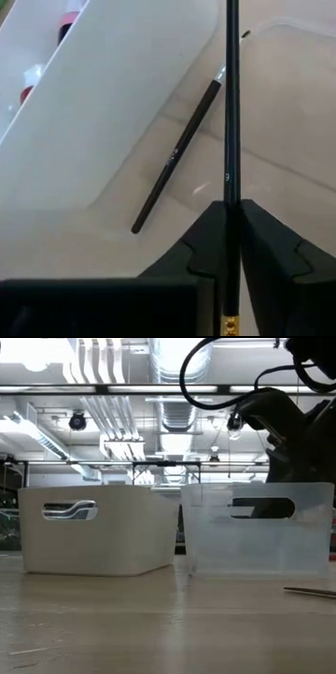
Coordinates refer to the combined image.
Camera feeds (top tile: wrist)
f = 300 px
1. Guess how far the spot at [75, 80] is from the lens. I need it in mm. Roughly is fine.
157 millimeters
2. Which is nearer in depth, the spot at [315, 233] or the spot at [296, 21]?
the spot at [315, 233]
3. camera to the spot at [16, 156] longer than camera to the spot at [103, 167]?
no
4. Depth of the spot at [277, 48] from the viewer? I need it in mm. Roughly is fine.
171 millimeters
